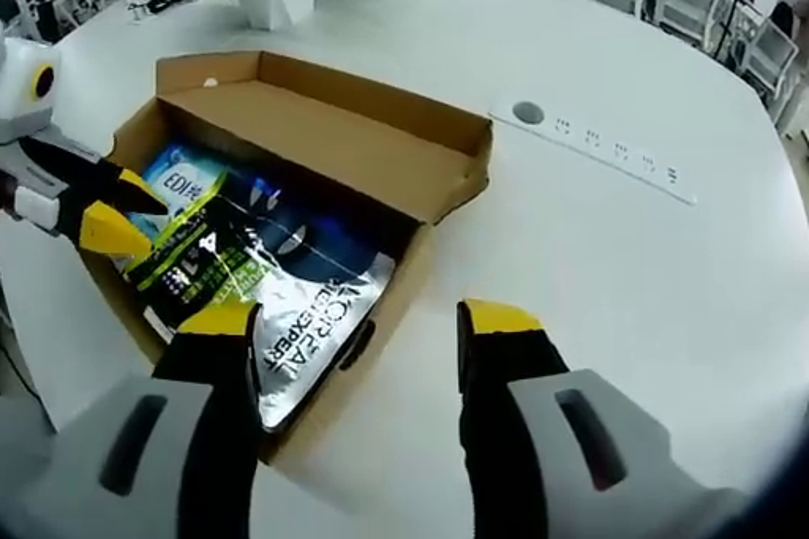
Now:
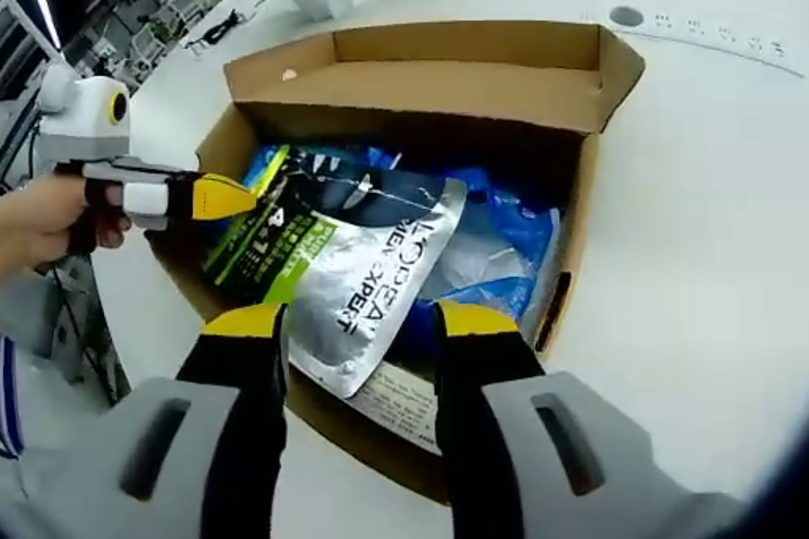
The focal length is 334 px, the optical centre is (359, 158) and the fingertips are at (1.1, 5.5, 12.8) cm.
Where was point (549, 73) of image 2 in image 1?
[431, 149]
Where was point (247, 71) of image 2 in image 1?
[174, 70]
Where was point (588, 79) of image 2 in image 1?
[461, 165]
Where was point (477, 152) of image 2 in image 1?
[342, 207]
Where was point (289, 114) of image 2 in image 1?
[200, 125]
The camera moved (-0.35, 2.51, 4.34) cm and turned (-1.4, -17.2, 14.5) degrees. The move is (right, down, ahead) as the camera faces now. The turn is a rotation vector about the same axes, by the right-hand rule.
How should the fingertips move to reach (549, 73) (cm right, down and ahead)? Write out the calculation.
Match in image 1: (431, 149)
Lens distortion: too large to triangulate
Depth by eye: about 22.5 cm
Right of the camera: about 14.9 cm
Down from the camera: about -6.7 cm
From the fingertips = (right, down, depth) - fingertips = (14.9, -6.7, 22.5) - (1.1, 5.5, 12.8) = (13.8, -12.2, 9.7) cm
Between the fingers? no
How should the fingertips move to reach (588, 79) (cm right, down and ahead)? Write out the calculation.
Match in image 1: (461, 165)
Lens distortion: too large to triangulate
Depth by eye: about 19.4 cm
Right of the camera: about 16.5 cm
Down from the camera: about -5.7 cm
From the fingertips = (right, down, depth) - fingertips = (16.5, -5.7, 19.4) - (1.1, 5.5, 12.8) = (15.4, -11.2, 6.6) cm
Between the fingers? no
